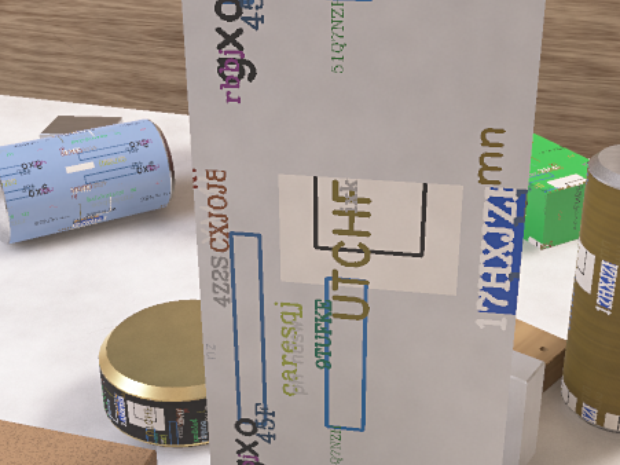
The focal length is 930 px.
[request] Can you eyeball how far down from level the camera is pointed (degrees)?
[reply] 28
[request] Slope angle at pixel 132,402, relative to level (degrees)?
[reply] 90
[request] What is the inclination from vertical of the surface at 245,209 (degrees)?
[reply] 0
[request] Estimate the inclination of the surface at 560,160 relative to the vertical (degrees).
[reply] 90
